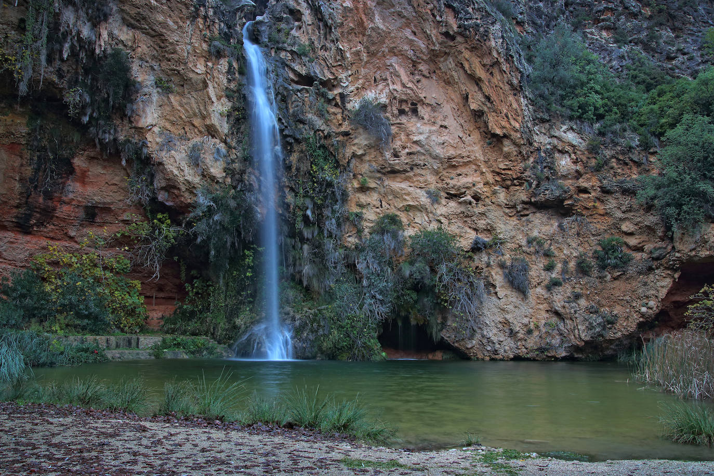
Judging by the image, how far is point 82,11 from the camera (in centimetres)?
1560

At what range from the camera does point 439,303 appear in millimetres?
17281

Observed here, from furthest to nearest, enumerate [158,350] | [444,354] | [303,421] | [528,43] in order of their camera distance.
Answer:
[528,43], [444,354], [158,350], [303,421]

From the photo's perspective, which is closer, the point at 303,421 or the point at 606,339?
the point at 303,421

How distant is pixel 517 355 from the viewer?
17.0 metres

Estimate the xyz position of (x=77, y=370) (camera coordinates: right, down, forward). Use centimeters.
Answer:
(-621, 295, 1059)

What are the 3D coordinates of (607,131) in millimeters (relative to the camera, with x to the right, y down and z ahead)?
(9855, -4206, 18797)

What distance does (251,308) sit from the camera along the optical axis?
55.8 feet

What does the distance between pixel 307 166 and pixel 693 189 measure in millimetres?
13646

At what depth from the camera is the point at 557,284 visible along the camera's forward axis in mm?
17312

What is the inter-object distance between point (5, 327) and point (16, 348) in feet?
13.6

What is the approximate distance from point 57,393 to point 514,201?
642 inches

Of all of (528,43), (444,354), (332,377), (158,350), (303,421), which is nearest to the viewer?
(303,421)

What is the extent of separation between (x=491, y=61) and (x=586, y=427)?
1585 cm

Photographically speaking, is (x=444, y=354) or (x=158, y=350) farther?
(x=444, y=354)

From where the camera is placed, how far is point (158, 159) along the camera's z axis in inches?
651

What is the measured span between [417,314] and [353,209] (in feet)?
15.8

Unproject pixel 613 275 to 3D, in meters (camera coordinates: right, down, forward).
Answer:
(9.19, 1.33, 17.11)

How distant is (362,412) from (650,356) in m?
8.03

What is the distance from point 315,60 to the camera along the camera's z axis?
63.9ft

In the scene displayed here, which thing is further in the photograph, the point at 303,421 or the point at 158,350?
the point at 158,350

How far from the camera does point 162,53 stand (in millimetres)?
16984

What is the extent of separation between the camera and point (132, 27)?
16.6m
